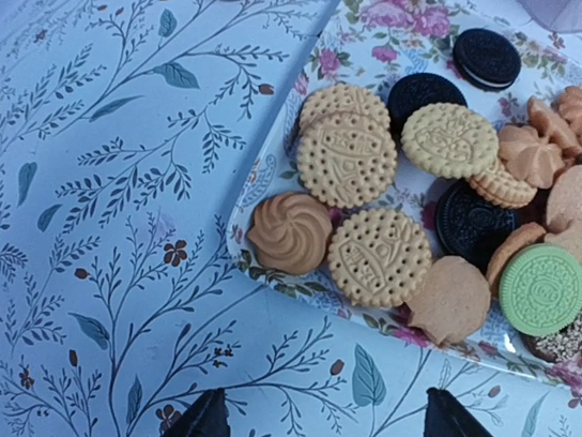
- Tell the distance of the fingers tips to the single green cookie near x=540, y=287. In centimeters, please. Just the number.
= 11.6
